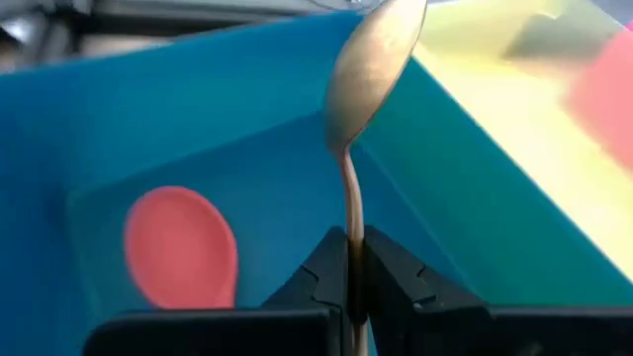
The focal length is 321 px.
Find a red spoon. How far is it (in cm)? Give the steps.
Pixel: (180, 248)
Edge pixels: (125, 247), (235, 247)
Apparent size = 235 - 125 = 110 px
True size: about 4.8 cm
Depth = focal length * true size / apparent size = 321 * 4.8 / 110 = 14.0 cm
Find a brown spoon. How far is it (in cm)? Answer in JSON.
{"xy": [368, 69], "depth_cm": 9.0}
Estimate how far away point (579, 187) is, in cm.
24.4
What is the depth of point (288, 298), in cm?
6.1
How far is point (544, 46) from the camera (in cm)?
30.1
